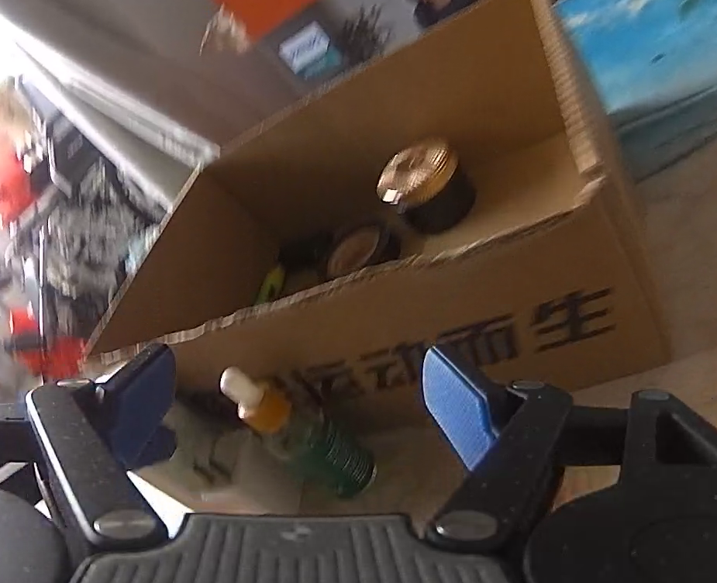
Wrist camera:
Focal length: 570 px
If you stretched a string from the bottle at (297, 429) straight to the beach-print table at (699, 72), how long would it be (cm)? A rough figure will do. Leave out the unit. 35
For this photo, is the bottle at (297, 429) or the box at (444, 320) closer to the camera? box
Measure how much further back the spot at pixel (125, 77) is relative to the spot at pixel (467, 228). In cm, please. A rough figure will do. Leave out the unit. 92
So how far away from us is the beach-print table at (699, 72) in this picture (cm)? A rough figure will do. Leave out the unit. 33
